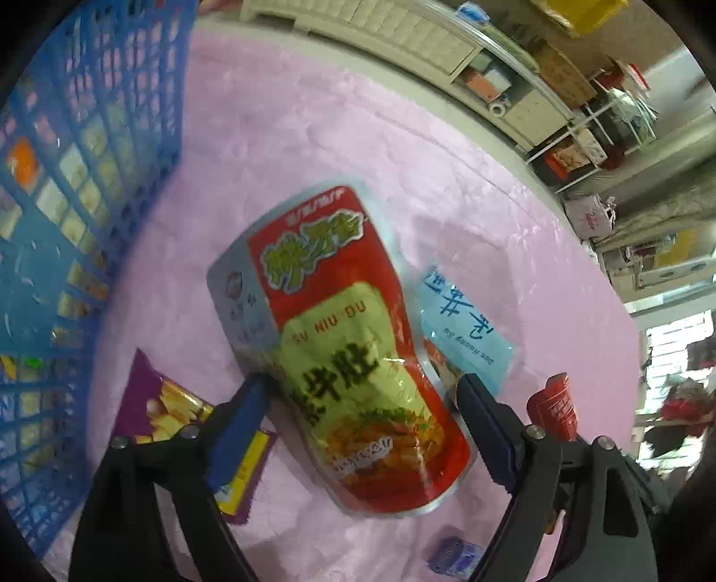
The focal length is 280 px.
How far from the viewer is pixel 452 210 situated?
19.3 cm

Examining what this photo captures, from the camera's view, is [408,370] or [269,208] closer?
[408,370]

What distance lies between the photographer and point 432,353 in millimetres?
113

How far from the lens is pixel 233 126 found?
140 mm

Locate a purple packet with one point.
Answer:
[178,425]

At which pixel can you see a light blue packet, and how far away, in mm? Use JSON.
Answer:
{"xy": [461, 323], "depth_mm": 124}

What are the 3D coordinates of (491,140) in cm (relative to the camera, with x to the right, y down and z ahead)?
(63.6, -78.4, 107.2)

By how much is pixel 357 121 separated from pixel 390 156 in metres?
0.040

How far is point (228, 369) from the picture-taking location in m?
0.114

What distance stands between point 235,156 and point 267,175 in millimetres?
25

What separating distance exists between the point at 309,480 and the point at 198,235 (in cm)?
13.7

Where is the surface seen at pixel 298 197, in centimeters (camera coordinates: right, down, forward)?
(-2.4, -3.8, 9.5)

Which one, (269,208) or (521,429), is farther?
(269,208)

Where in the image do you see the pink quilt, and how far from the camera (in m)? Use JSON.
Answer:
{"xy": [313, 134], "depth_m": 0.162}

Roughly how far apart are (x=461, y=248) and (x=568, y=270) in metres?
0.187

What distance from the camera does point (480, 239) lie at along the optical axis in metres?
0.199

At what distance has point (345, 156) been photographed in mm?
167

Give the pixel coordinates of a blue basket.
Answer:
(67, 223)

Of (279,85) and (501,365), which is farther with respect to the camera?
(279,85)

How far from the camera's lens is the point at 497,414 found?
80mm

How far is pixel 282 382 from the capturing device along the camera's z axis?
100 mm
